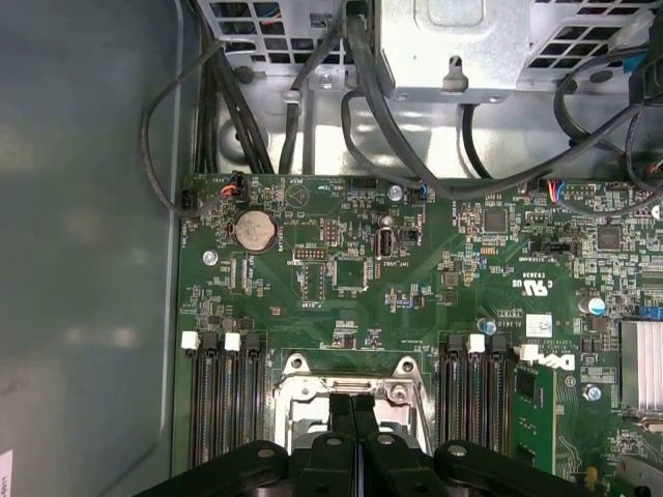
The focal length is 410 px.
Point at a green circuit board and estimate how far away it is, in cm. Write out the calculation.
Position in the image: (365, 279)
Edges: (178, 322), (620, 340)
Span in pixels = √((620 − 178)² + (340 − 322)²) = 442 px
Actual span ≈ 22.5 cm
Distance from the camera = focal length × actual span ÷ span in pixels = 410 × 22.5 ÷ 442 = 20.9 cm
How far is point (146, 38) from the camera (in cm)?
17.8
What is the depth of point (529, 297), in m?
0.21
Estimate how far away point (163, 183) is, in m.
0.20
